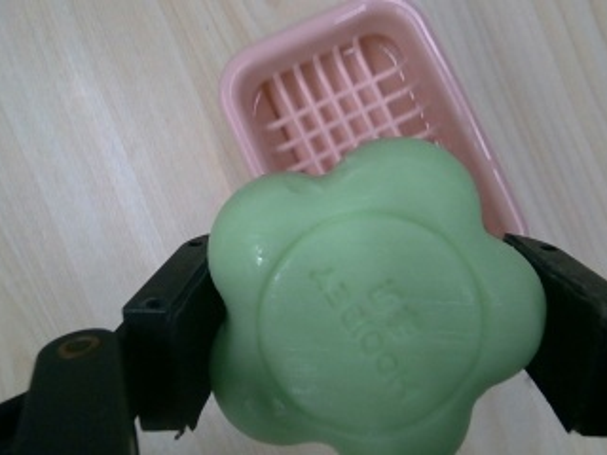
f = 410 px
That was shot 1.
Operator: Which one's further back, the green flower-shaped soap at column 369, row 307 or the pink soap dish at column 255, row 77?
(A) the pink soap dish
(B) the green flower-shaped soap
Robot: A
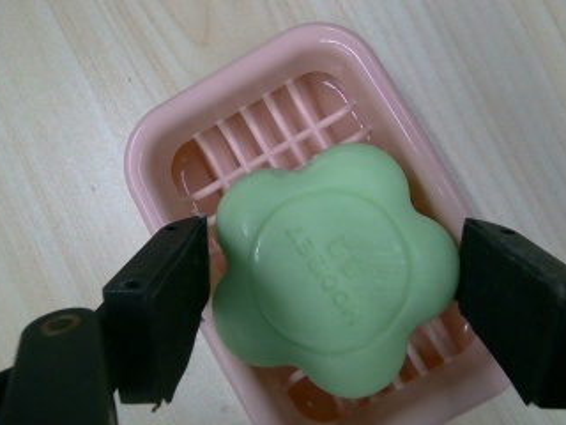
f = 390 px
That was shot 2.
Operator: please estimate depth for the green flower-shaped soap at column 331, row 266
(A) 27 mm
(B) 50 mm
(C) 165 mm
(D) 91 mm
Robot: D
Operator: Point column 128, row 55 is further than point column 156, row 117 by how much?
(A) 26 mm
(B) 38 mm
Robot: B
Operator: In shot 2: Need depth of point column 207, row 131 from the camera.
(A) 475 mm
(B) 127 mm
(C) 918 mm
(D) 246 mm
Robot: B
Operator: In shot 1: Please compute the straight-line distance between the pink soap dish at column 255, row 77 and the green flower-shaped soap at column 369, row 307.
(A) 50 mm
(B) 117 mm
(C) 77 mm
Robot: B
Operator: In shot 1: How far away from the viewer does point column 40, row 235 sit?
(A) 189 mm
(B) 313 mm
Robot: A
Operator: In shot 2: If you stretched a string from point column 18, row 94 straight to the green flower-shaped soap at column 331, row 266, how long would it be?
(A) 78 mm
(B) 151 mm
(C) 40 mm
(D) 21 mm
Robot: B
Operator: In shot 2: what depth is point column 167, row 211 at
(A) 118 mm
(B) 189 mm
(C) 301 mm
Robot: A
